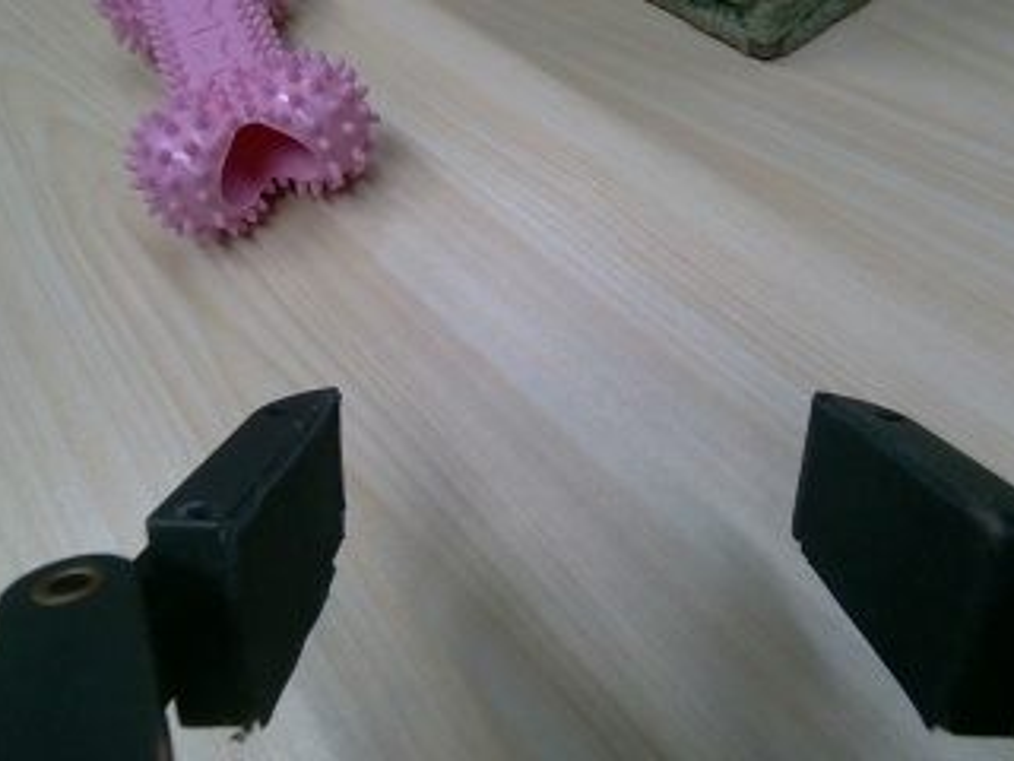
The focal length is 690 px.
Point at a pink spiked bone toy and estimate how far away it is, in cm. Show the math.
Location: (264, 122)
Opposite edges: (142, 121), (357, 83)
Span in pixels = √((357 − 142)² + (121 − 83)²) = 218 px
True span ≈ 5.0 cm
Distance = focal length × true span / span in pixels = 690 × 5.0 / 218 = 15.8 cm
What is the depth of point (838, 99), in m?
0.17
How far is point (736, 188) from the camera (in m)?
0.16
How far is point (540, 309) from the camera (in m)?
0.15
